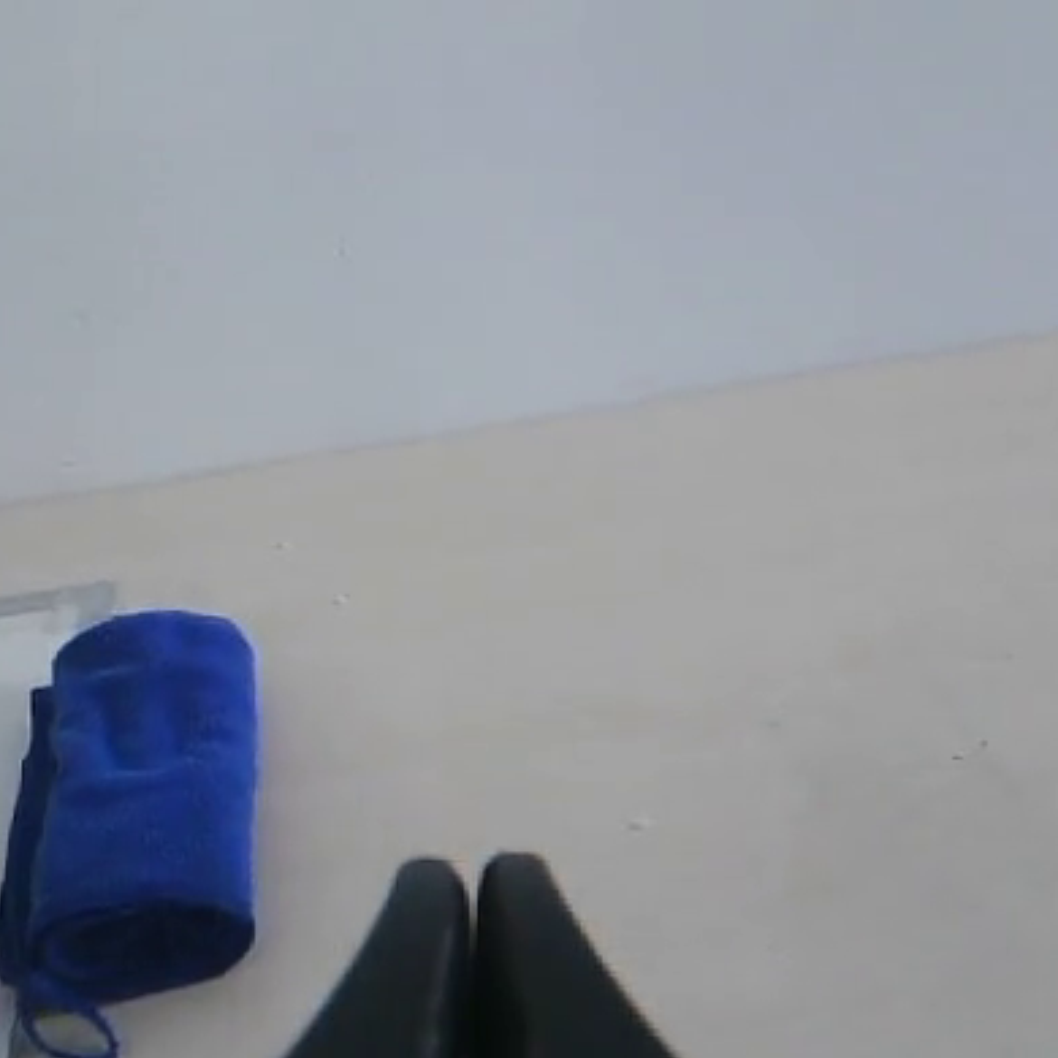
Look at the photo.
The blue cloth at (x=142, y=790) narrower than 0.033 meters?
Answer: no
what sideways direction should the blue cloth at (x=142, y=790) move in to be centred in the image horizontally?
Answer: right
